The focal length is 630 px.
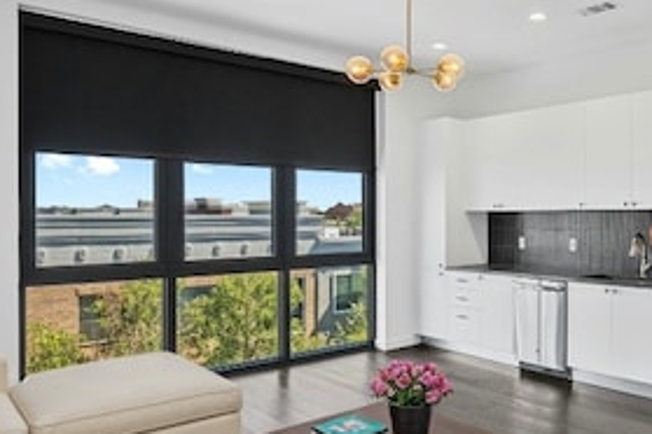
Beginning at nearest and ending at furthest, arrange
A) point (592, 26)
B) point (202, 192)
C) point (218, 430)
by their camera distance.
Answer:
1. point (218, 430)
2. point (592, 26)
3. point (202, 192)

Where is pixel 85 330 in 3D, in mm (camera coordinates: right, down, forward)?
(-1665, 832, 5271)

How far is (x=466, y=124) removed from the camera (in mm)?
6231

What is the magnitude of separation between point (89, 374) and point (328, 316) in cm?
260

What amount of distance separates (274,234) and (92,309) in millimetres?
1482

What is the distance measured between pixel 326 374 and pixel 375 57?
9.64 ft

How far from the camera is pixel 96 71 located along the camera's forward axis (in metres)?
5.12

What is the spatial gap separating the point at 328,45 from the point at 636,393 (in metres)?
3.92

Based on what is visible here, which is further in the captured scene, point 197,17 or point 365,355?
point 365,355

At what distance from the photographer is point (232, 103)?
222 inches

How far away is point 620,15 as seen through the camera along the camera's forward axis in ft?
14.3

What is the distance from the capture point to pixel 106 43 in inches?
202

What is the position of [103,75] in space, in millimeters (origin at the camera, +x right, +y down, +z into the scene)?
(-1506, -1020, 5139)

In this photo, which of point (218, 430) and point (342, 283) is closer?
point (218, 430)

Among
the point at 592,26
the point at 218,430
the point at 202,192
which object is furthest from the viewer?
the point at 202,192

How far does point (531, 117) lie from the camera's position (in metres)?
5.53

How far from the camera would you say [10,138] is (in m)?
4.71

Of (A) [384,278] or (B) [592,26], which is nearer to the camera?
(B) [592,26]

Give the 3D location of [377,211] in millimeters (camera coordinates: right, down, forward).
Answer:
(550, -58, 6405)

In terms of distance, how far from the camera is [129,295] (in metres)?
5.36

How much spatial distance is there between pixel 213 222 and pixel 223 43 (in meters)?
1.46

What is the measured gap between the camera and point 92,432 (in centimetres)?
348

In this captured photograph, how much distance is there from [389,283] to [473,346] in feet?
3.41
